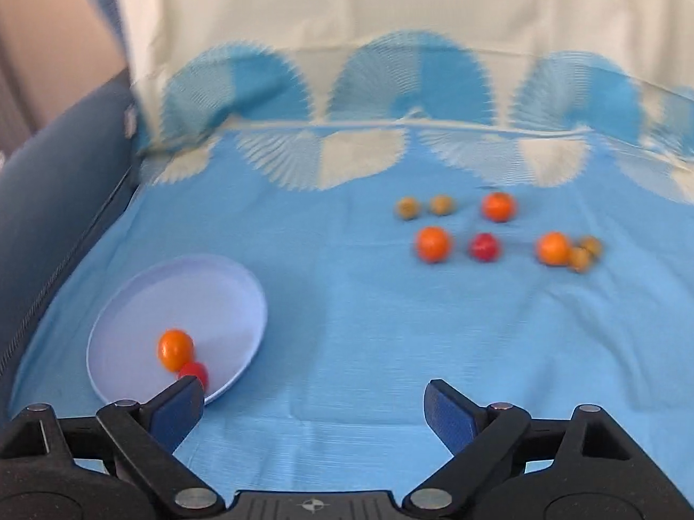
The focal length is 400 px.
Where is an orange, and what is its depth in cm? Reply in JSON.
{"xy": [432, 243], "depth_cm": 39.0}
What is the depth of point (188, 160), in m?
0.595
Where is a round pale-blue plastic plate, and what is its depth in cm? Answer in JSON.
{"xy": [207, 296], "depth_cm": 40.7}
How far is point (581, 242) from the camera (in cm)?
37.6
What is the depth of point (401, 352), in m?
0.341
